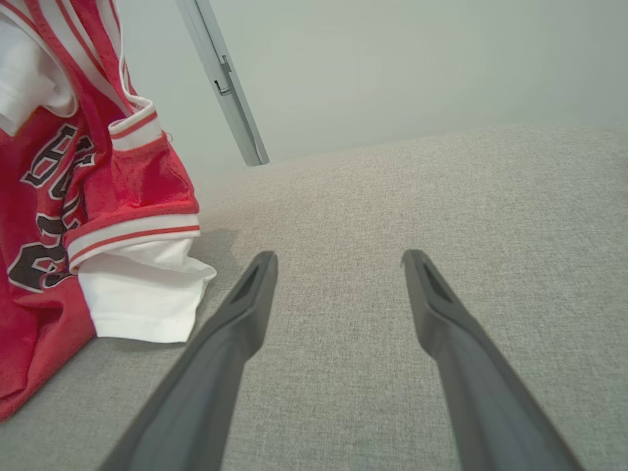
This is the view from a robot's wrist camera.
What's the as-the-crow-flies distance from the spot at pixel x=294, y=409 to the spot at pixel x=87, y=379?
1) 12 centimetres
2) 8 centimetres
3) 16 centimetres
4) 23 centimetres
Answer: 3
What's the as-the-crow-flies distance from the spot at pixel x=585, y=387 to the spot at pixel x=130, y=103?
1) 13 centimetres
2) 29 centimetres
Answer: 2
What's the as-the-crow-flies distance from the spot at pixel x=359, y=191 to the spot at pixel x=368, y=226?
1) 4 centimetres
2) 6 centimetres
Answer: 2
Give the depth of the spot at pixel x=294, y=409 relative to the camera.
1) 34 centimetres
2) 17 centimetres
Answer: 2
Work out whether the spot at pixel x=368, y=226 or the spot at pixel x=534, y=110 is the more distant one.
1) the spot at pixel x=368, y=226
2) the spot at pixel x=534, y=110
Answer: 2
